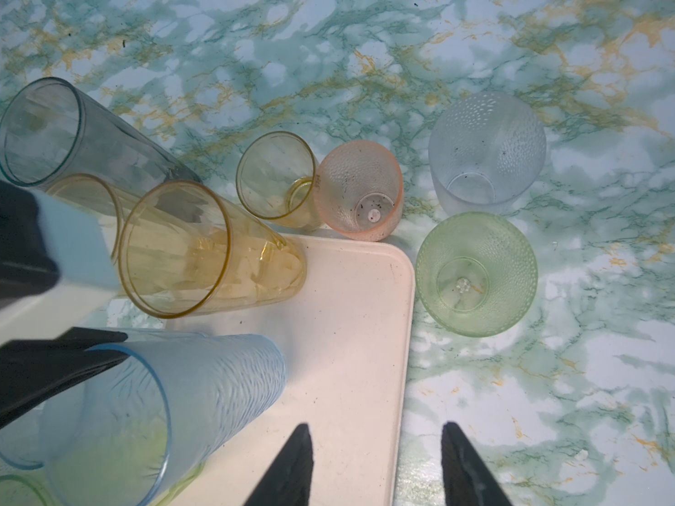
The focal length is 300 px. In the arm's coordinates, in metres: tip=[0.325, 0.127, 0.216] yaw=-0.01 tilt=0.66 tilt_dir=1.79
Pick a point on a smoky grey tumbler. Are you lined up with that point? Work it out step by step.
Smoky grey tumbler: at (51, 132)
Going straight down, the gripper lands at: (410, 358)
Error right in the picture ≈ -0.299 m
Error up in the picture ≈ 0.185 m
Picture right, in the arm's axes = (cos(yaw), sin(yaw)) = (cos(-0.01), sin(-0.01)) = (1.000, -0.010)
Picture up, in the arm's axes = (-sin(yaw), cos(yaw)) = (0.010, 1.000)
Move = error right · picture right + error up · picture up = -0.299 · (1.000, -0.010) + 0.185 · (0.010, 1.000) = (-0.297, 0.188) m
Goal = tip + move = (0.325, 0.127) + (-0.297, 0.188) = (0.028, 0.315) m
Distance to move = √((-0.297)² + 0.188²) = 0.352 m
Lined up (within 0.02 m)? 0.352 ≥ 0.02, so no
